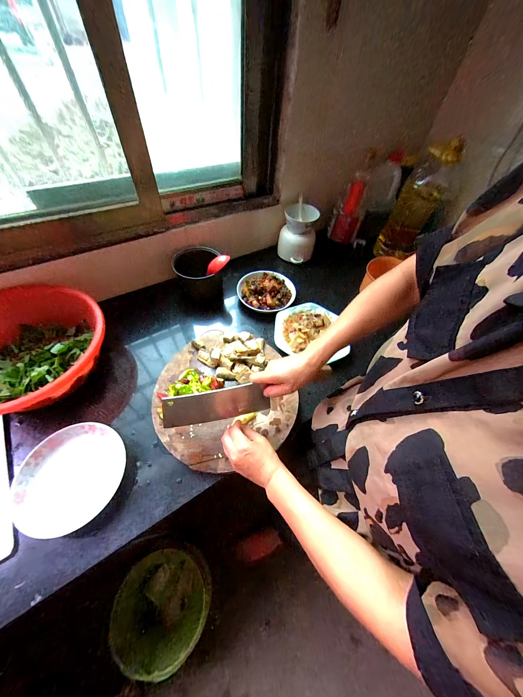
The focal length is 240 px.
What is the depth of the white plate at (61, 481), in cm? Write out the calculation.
Edges: (116, 432), (18, 531)
Actual size ≈ 25.1 cm
Size in pixels = sqrt((116 - 18)^2 + (531 - 432)^2) = 139 px
Depth = focal length * actual size / size in pixels = 240 * 25.1 / 139 = 43.3 cm
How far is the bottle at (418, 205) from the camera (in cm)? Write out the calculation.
Edges: (455, 137), (394, 257)
Actual size ≈ 43.7 cm
Size in pixels = sqrt((455 - 394)^2 + (257 - 137)^2) = 135 px
Depth = focal length * actual size / size in pixels = 240 * 43.7 / 135 = 77.7 cm
